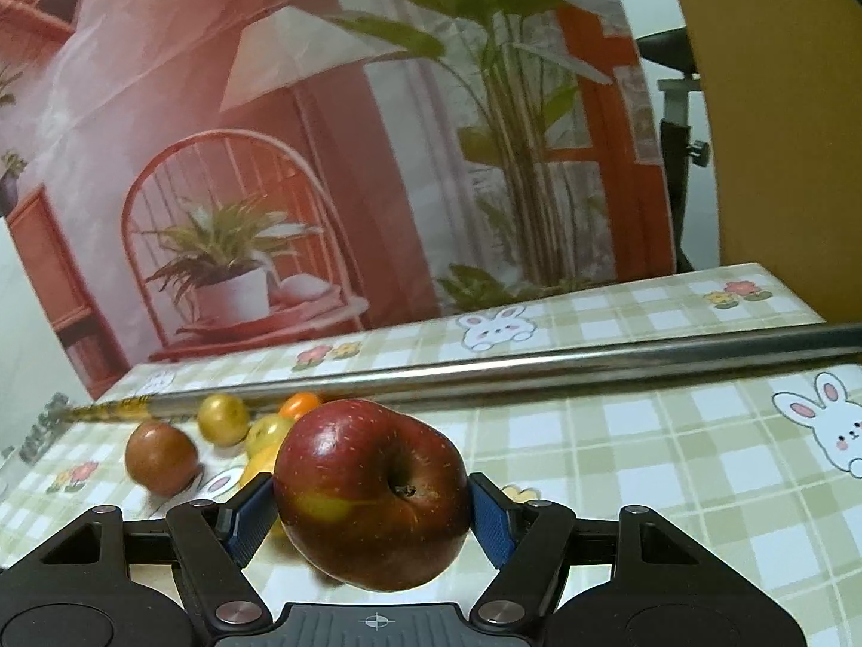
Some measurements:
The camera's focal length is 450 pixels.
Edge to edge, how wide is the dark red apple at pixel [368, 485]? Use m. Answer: Something like 0.058 metres.
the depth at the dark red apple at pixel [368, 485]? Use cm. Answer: The depth is 11.3 centimetres.
